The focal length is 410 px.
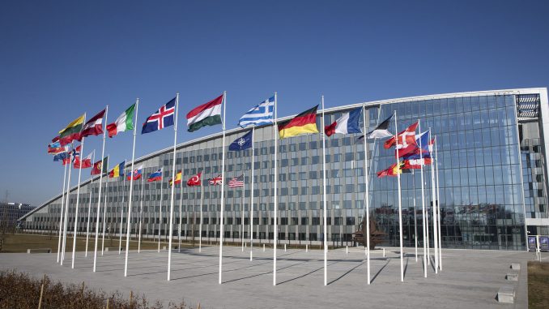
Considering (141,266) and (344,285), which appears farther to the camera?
(141,266)

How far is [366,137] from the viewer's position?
27.6m

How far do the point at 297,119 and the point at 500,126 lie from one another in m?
63.1

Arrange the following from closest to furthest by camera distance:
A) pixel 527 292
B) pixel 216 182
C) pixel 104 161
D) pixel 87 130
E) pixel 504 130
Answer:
pixel 527 292, pixel 87 130, pixel 104 161, pixel 216 182, pixel 504 130

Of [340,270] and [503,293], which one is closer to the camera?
[503,293]

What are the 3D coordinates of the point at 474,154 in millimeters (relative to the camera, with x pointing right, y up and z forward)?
(37311, 0, 75625)

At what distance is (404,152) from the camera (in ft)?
96.0

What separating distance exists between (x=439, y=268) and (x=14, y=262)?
128 ft

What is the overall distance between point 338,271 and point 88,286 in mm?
19283

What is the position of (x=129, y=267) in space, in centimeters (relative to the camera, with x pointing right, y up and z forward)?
(-1262, -978, 3528)

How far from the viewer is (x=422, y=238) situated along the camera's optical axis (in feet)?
260

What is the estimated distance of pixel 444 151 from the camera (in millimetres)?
77938

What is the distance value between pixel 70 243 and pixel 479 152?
78.0 metres

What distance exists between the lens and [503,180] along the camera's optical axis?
72.9 m

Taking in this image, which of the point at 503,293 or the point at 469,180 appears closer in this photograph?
the point at 503,293

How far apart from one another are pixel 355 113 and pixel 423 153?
978cm

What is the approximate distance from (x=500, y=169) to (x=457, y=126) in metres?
10.8

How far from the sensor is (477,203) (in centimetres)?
7400

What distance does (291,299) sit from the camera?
20.2m

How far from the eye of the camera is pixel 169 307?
17.2m

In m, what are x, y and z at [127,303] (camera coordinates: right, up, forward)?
(-5.69, -5.77, 15.72)

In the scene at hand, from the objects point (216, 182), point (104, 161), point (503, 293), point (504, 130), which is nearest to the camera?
point (503, 293)

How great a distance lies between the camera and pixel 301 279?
1120 inches
